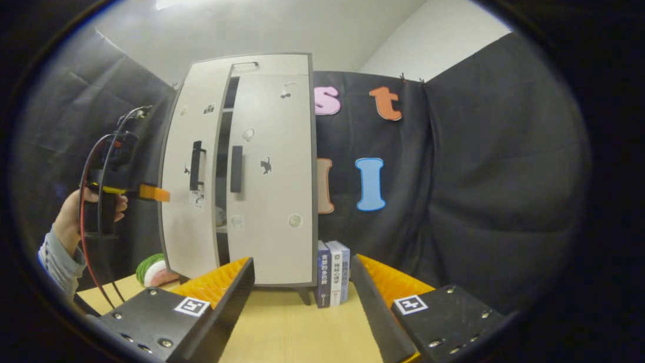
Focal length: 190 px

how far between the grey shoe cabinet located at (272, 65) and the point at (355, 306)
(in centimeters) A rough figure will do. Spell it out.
One hundred thirteen centimetres

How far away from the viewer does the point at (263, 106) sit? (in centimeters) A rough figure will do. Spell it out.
Fifty-five centimetres

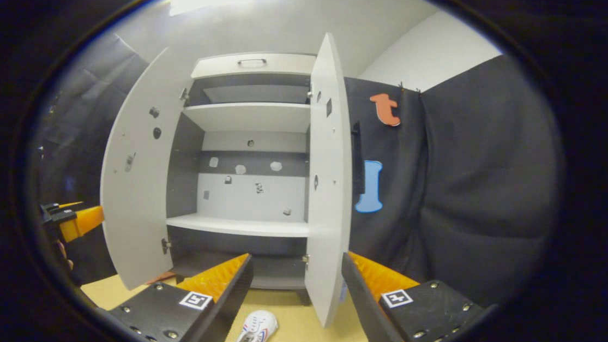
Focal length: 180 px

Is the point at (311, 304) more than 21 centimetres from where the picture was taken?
Yes

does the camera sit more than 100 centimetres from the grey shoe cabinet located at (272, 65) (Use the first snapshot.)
No

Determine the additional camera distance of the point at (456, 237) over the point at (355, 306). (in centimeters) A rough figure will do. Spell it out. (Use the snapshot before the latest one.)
Twenty-four centimetres

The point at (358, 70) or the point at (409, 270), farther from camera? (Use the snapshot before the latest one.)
The point at (358, 70)

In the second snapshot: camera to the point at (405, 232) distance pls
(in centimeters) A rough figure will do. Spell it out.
Ninety-three centimetres

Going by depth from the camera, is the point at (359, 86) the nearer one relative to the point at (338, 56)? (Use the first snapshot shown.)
Yes

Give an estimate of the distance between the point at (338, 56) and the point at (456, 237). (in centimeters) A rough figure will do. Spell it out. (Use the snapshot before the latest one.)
Two hundred sixty-four centimetres

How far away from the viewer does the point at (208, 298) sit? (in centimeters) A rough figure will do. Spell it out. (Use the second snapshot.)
Six centimetres

